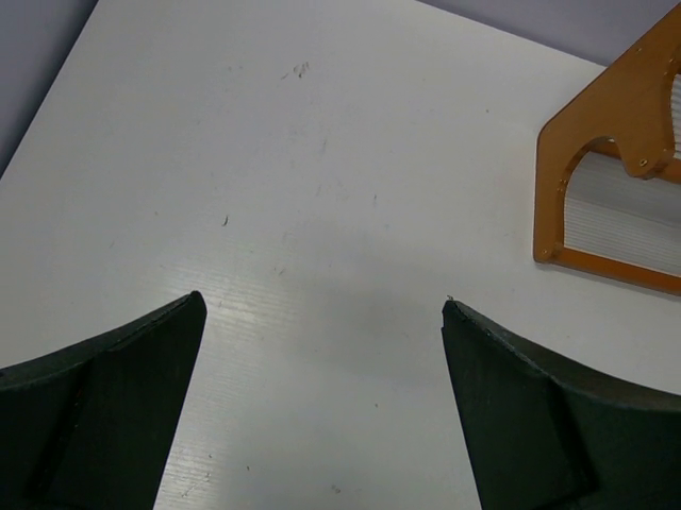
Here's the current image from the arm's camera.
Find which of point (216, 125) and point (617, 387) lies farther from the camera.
point (216, 125)

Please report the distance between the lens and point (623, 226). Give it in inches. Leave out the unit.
20.6

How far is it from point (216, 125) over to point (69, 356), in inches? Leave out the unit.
16.6

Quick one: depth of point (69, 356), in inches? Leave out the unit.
3.5

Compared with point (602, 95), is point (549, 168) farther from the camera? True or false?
True

